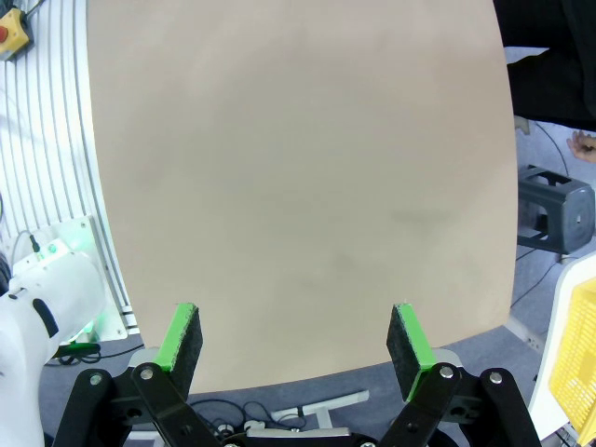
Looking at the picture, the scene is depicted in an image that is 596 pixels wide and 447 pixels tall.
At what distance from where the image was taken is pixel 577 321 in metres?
0.514

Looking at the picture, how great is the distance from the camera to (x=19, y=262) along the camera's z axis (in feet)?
1.611

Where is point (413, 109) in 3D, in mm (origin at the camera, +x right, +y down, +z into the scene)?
(149, -160, 411)

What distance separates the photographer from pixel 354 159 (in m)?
0.417

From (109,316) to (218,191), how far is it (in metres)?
0.357

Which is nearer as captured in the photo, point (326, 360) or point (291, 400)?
point (326, 360)

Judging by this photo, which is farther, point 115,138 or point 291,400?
point 291,400

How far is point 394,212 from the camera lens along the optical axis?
0.440 m

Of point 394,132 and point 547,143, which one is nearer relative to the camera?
point 394,132

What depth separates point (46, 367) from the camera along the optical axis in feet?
4.628

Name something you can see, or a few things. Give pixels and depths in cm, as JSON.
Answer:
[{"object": "smooth beige table", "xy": [298, 186], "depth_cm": 41.6}]

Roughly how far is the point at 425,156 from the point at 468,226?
12.9 cm

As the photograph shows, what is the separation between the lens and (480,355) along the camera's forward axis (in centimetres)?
162.5

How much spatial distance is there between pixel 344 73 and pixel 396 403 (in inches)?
70.71

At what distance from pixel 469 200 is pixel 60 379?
6.853 ft

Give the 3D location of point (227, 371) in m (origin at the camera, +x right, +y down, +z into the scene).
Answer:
(-0.108, 0.209, 0.463)

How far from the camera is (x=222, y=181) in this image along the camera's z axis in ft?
1.321

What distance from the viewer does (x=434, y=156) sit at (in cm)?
42.9
